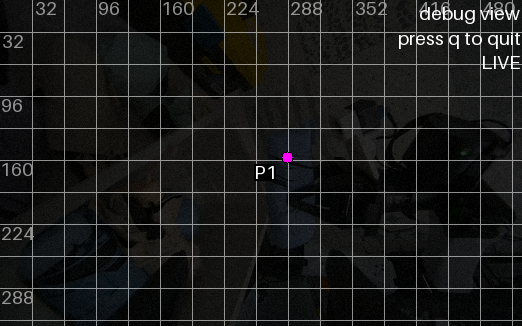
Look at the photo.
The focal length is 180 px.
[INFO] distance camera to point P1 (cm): 23
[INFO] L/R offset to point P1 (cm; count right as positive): 4
